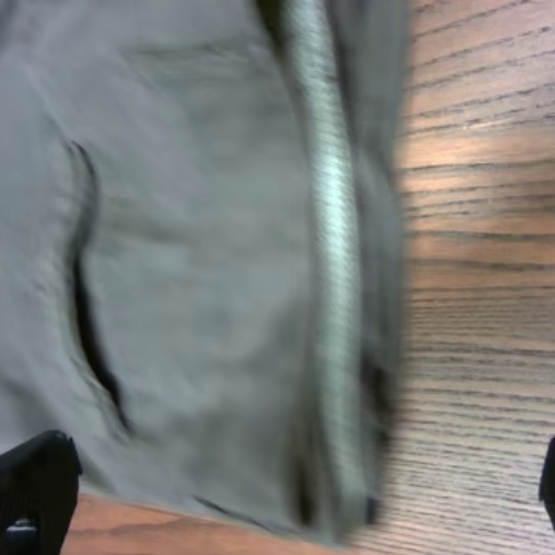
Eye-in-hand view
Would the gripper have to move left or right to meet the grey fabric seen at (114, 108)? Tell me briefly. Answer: Left, no doubt.
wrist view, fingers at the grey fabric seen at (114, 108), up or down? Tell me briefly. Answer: Direction: up.
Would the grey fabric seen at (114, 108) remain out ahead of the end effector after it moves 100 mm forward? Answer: yes
